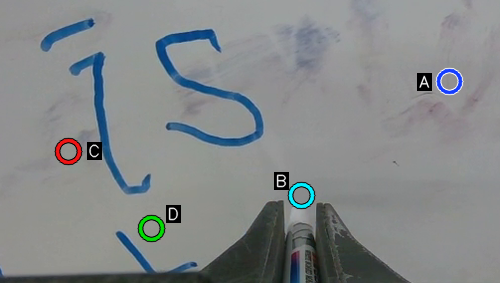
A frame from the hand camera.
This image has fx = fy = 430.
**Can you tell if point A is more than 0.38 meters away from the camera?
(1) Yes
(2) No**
(2)

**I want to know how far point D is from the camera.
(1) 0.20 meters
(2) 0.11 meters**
(1)

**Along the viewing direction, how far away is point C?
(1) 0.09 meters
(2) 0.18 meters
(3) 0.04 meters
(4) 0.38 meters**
(2)

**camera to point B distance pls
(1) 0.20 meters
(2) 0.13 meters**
(1)

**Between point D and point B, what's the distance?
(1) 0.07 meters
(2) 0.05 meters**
(1)

